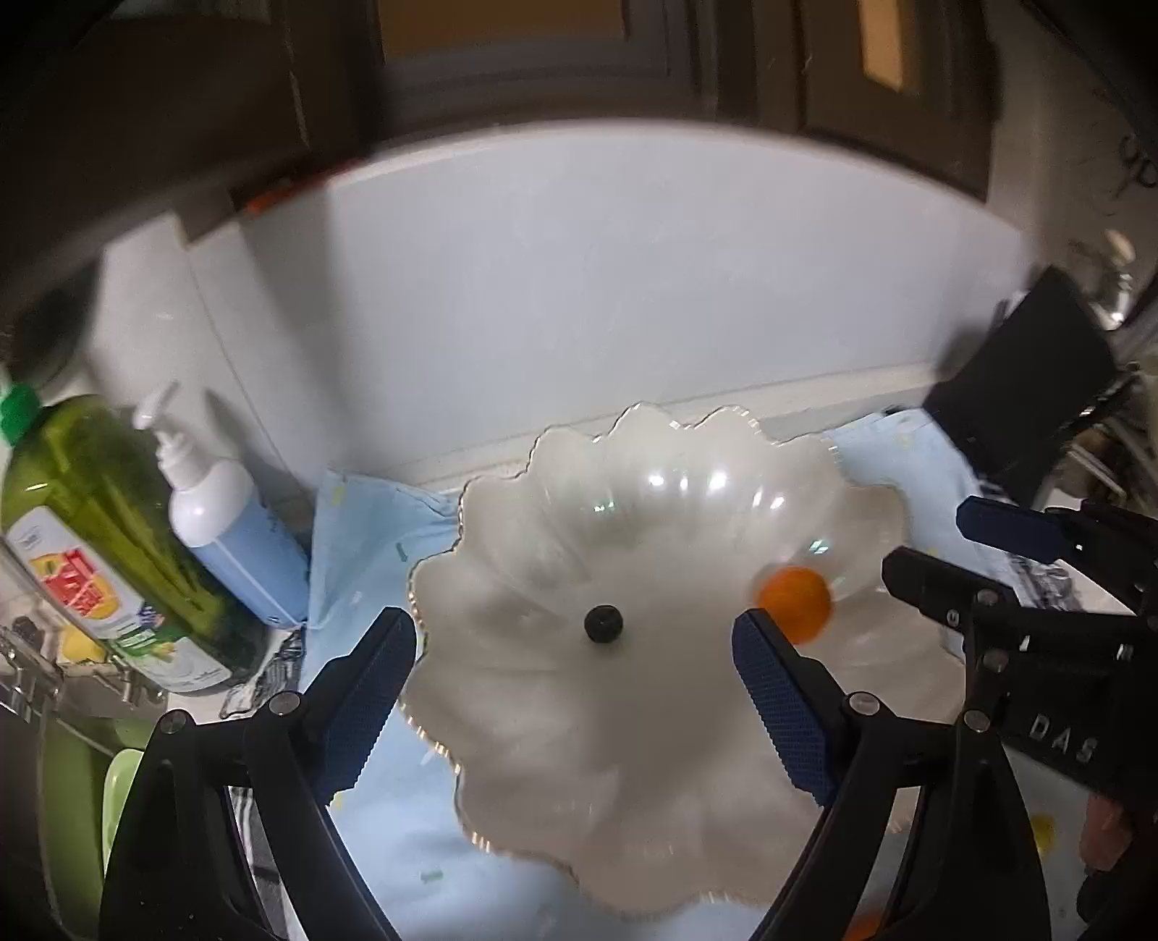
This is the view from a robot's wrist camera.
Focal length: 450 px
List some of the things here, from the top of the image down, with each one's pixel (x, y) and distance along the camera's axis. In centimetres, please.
1. blue white pump bottle: [216, 508]; 18.6 cm
2. orange ball: [798, 599]; 21.3 cm
3. white scalloped bowl: [593, 711]; 21.4 cm

